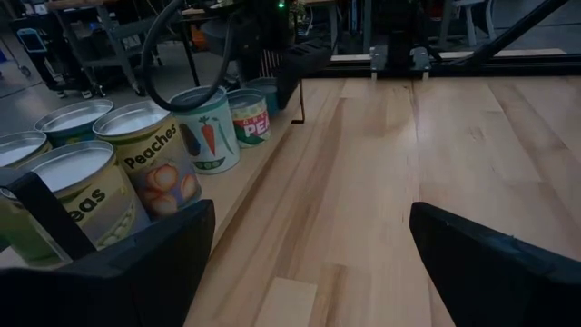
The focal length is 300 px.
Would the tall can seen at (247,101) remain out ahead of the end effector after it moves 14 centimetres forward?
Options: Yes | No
Yes
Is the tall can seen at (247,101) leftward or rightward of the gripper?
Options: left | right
left
